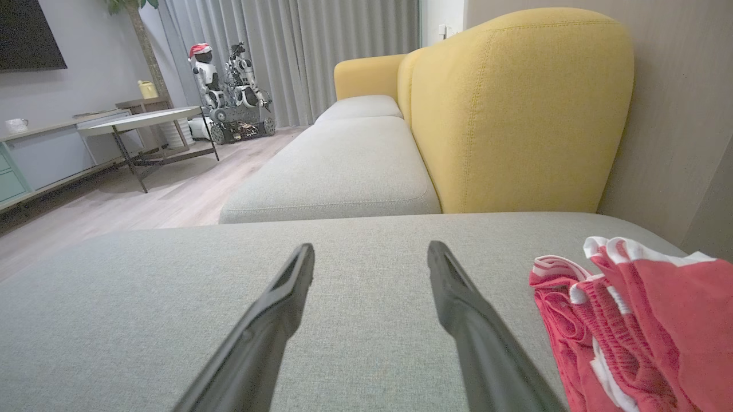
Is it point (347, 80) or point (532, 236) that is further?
point (347, 80)

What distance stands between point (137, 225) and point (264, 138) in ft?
6.476

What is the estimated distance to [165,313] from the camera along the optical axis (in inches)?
12.56

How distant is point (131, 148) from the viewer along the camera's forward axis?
2.454 meters

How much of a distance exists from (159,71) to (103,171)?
120.0 centimetres

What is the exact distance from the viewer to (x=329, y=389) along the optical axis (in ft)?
0.752

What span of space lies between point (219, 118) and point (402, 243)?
3.335 metres

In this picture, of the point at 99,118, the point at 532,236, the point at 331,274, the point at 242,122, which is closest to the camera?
the point at 331,274

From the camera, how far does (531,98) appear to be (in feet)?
1.544

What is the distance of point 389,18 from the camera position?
3102mm

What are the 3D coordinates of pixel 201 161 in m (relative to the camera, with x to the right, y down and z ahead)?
(-1.469, -0.600, 2.488)

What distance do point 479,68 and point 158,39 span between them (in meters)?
3.988

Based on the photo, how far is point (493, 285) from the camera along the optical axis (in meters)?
0.312

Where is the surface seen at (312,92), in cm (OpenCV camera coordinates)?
(-67.7, -170.3, 351.4)

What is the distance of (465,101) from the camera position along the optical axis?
1.708 feet

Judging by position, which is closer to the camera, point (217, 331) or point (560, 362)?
point (560, 362)

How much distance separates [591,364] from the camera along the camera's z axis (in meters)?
0.214

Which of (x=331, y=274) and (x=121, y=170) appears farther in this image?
(x=121, y=170)

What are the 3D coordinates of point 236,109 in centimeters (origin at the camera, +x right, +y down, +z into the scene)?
(-145.9, -133.4, 312.1)

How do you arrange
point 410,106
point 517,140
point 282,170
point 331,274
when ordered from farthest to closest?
point 410,106, point 282,170, point 517,140, point 331,274

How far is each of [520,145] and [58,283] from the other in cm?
78.7

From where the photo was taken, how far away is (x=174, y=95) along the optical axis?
3.257 metres

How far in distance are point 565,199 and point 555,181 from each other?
5.0 cm
